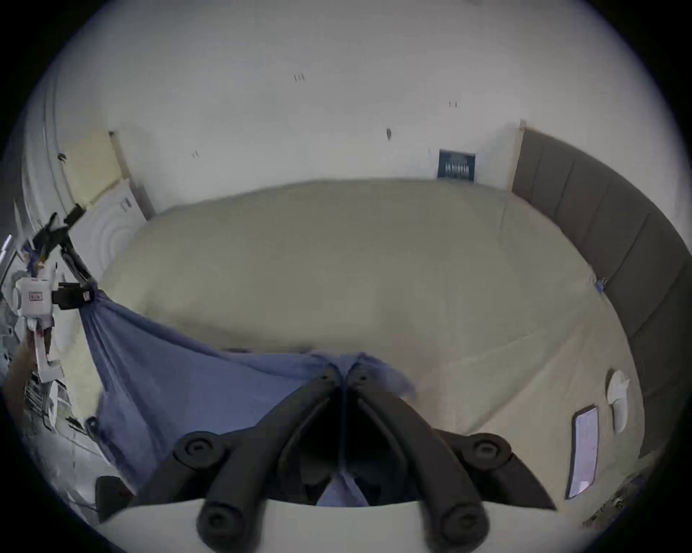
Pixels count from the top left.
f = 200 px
What distance is pixel (407,332) from the camera at? In centimeters, please. 29.6
How far into the scene is pixel (411,188), counting from the camera? In centimeters, please. 69.2
Of pixel (227,223) and pixel (200,188), which has the smaller depth? pixel (227,223)
Check: pixel (411,111) nearer than 30 centimeters to camera? Yes or no? No.
what depth is pixel (184,322) at
In centimeters, please. 33.4
depth of pixel (402,186)
In centimeters, please. 71.3
